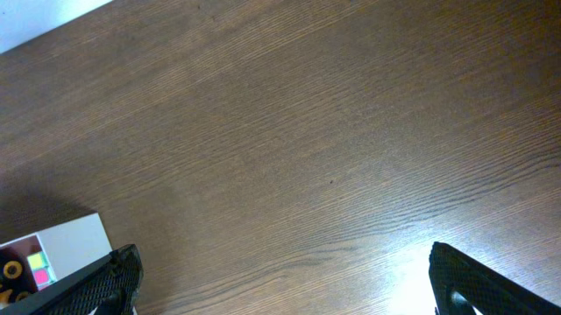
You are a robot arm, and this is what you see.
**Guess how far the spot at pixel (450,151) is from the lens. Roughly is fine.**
352 mm

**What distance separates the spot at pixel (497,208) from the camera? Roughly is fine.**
349 mm

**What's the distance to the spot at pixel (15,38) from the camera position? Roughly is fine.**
366 mm

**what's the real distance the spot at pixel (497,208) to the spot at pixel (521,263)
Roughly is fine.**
74 mm

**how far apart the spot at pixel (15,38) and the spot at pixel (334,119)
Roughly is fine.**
425 mm

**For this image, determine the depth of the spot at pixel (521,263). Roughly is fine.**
348 mm

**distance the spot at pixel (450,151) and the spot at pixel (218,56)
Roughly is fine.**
316 mm

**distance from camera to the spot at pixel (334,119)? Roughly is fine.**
359 mm

